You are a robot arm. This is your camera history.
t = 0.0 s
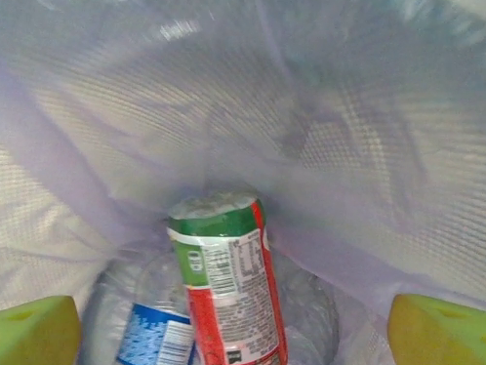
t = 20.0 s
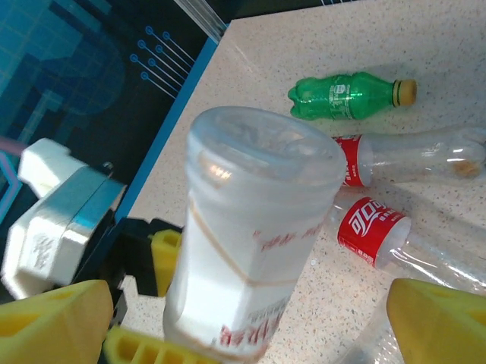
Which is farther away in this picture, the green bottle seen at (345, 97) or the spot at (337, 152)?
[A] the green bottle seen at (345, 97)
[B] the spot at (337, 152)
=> [A] the green bottle seen at (345, 97)
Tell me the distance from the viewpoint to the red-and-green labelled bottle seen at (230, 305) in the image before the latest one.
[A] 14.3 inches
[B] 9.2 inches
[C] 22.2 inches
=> [B] 9.2 inches
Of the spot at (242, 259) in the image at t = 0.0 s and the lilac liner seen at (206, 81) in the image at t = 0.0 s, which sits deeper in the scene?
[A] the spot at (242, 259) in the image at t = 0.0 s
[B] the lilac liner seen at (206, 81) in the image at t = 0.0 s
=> [A] the spot at (242, 259) in the image at t = 0.0 s
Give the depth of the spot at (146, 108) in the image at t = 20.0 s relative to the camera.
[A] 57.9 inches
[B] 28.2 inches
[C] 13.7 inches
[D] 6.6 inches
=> [B] 28.2 inches
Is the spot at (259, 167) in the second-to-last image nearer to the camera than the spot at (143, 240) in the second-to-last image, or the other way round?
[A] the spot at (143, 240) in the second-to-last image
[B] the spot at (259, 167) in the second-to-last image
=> [B] the spot at (259, 167) in the second-to-last image
